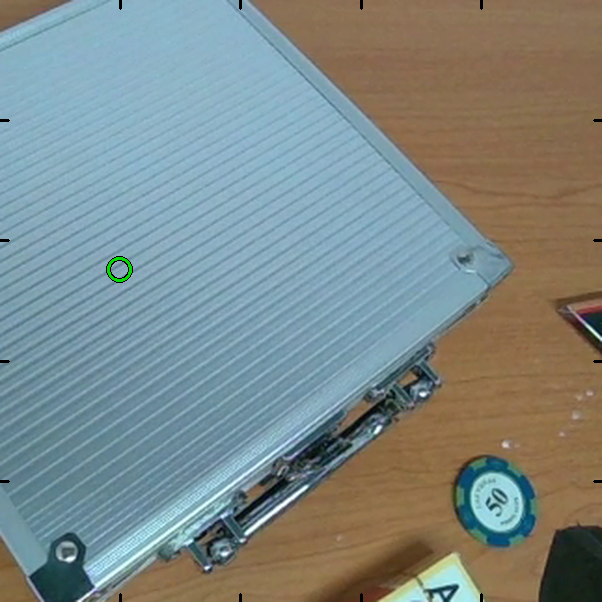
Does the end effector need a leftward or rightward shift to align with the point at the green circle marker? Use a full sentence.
Relative to my fingers, the point at the green circle marker is on my left.

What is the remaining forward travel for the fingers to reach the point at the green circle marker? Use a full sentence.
The forward offset of the point at the green circle marker from the gripper's fingertips along the gripper's axis is 165 millimetres.

